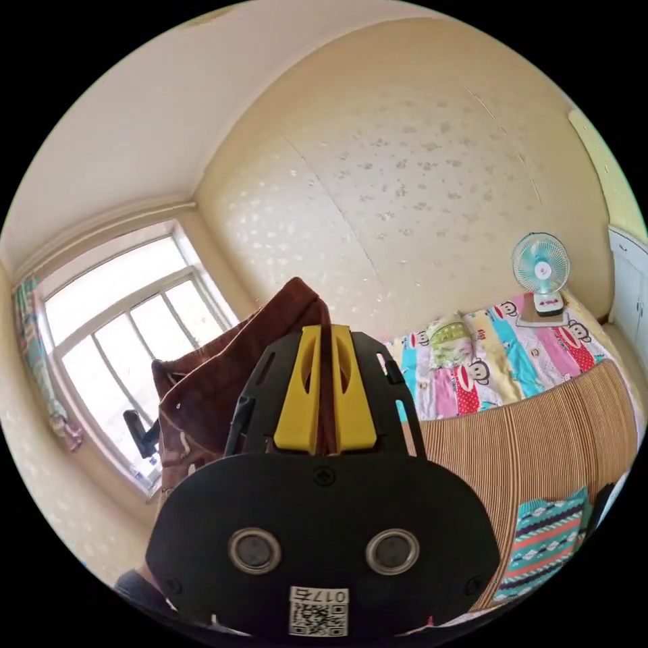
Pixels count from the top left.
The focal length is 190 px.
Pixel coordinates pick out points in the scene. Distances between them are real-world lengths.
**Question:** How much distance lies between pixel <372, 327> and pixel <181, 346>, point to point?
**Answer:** 1.9 metres.

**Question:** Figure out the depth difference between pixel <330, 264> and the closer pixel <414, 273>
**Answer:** 0.2 metres.

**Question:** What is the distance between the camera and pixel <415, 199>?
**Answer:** 1.0 metres.

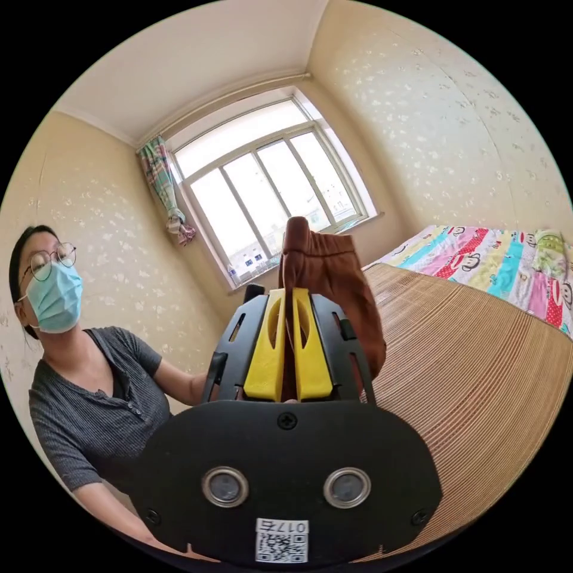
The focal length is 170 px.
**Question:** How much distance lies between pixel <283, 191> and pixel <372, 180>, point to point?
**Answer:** 1.0 metres.

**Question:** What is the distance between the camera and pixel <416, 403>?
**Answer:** 0.3 metres.

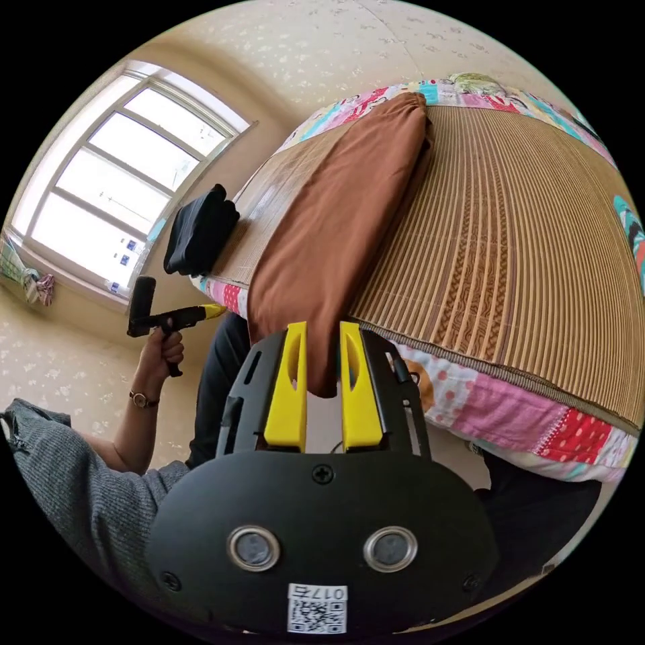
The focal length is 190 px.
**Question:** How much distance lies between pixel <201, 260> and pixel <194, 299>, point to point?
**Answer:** 0.9 metres.

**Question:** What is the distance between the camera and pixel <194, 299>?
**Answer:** 1.3 metres.

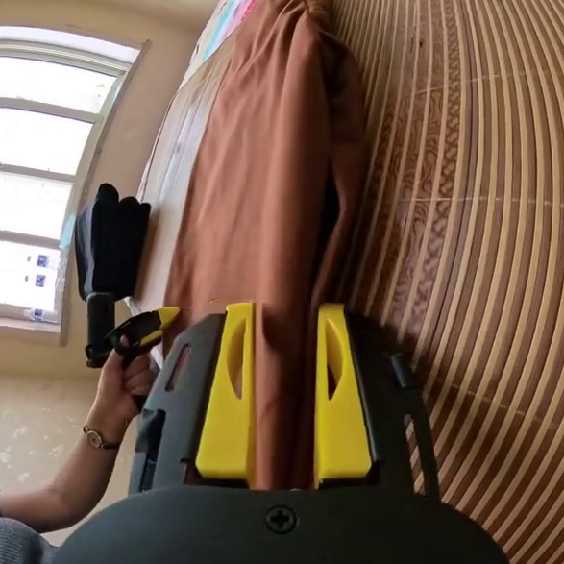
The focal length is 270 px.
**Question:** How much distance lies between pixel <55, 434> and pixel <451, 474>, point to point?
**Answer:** 1.7 metres.

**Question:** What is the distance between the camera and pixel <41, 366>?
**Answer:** 1.2 metres.

